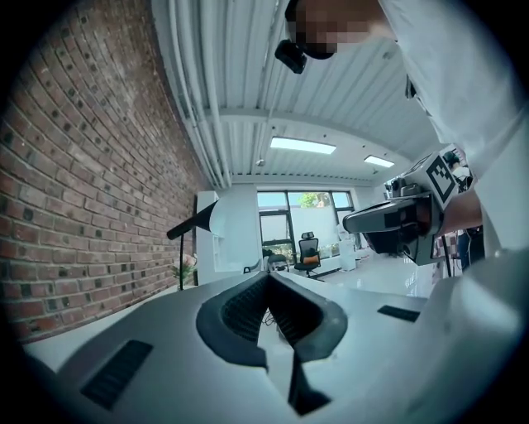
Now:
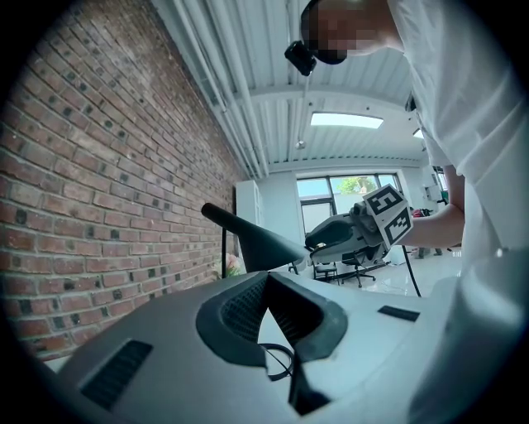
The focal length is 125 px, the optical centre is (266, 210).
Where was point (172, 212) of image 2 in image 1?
[140, 218]
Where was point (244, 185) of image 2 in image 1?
[205, 194]
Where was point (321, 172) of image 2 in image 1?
[280, 187]
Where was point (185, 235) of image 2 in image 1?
[150, 238]
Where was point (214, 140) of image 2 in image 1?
[182, 152]
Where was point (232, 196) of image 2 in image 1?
[193, 204]
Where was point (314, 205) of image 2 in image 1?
[272, 216]
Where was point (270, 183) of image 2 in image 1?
[232, 193]
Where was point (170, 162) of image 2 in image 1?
[142, 174]
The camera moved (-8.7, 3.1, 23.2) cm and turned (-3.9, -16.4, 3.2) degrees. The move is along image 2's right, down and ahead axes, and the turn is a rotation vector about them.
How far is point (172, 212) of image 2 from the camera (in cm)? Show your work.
Match in image 1: (140, 218)
Lens distortion: too large to triangulate
Estimated depth ≈ 64.3 cm
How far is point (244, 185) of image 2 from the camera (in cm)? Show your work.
Match in image 1: (205, 194)
Lens distortion: small
With the camera's turn undone = (205, 194) rotated by (3.9, 16.4, -3.2) degrees = (244, 189)
Shift in y = 189 − 185 = 4 px, too small to triangulate
Estimated depth ≈ 171.9 cm
